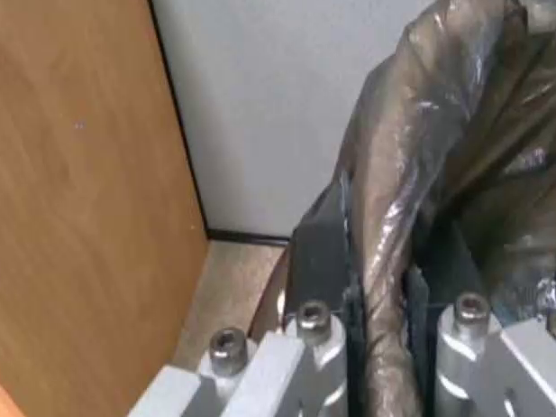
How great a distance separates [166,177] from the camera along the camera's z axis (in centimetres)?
56.6

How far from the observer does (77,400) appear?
43.1 cm

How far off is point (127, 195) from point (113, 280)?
0.221 feet

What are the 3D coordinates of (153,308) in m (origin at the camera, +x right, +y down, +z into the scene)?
(-0.147, 0.090, 0.554)

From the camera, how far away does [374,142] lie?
0.121 meters

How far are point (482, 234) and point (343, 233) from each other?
0.068 m

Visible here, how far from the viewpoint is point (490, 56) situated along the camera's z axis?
0.123m

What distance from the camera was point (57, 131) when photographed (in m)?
0.386

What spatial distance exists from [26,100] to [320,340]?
1.100ft

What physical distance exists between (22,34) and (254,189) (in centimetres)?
33.0

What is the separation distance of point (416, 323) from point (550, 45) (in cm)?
8.3

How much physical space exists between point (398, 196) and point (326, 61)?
15.28 inches

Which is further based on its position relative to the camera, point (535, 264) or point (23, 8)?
point (23, 8)

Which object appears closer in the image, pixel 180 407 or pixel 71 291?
pixel 180 407

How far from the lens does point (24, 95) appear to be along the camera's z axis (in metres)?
0.353

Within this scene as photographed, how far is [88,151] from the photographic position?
425 mm

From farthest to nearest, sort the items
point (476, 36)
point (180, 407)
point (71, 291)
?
1. point (71, 291)
2. point (476, 36)
3. point (180, 407)

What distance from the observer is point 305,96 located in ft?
1.691

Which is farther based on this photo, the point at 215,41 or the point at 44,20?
the point at 215,41

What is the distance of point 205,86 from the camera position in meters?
0.544

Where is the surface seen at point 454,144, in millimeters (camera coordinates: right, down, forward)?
(51, -14, 122)

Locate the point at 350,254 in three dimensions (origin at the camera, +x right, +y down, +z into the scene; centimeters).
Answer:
(2.0, 0.9, 12.0)

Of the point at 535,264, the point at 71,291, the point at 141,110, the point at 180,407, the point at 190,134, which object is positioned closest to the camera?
the point at 180,407
